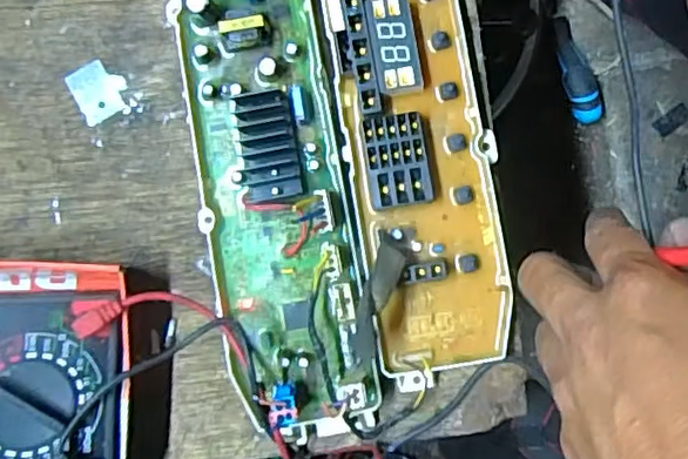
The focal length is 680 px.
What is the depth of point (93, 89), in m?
0.38
